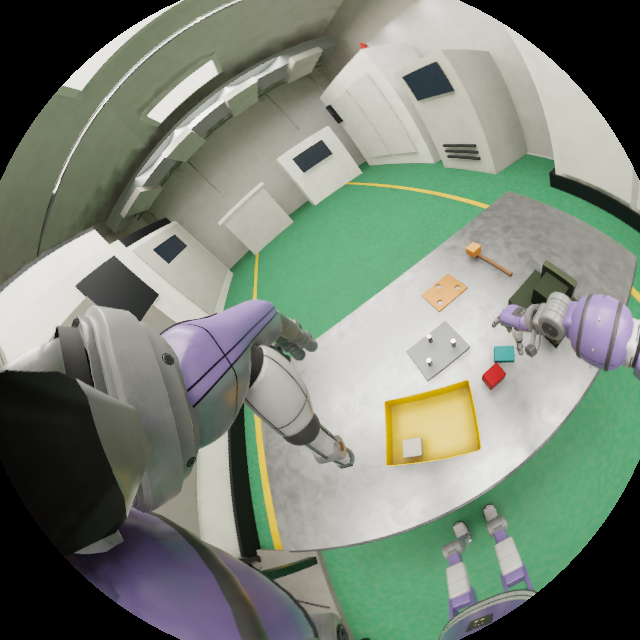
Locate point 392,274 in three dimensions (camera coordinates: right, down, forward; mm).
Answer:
(808, -507, 2212)

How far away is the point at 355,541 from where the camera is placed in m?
0.372

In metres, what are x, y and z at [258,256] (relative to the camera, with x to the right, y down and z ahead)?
(-1.953, -2.016, 6.278)

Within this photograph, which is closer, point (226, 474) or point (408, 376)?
point (408, 376)

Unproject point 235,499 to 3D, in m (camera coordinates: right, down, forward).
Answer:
(-0.798, 1.695, 1.358)

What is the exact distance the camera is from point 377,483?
18.77 inches

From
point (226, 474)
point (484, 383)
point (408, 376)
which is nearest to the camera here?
point (484, 383)

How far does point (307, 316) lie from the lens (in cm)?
271.5

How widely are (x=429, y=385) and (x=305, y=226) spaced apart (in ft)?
17.730

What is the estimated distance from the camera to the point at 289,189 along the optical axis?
6.960 metres

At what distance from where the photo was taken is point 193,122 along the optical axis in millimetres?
2841

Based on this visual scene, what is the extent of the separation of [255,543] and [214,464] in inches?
35.67

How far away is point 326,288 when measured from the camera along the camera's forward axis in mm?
2830

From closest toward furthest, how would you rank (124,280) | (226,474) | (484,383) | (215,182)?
(484,383) < (226,474) < (124,280) < (215,182)

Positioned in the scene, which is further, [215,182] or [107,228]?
[215,182]

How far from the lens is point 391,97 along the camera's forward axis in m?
2.429

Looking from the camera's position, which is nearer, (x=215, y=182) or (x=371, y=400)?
(x=371, y=400)

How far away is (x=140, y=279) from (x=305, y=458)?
2.865 metres

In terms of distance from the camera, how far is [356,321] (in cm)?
93.1

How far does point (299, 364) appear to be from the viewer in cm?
99.1

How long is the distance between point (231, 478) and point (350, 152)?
9825 mm

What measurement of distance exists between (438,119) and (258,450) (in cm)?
554.3

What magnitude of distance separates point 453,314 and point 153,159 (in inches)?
265.46
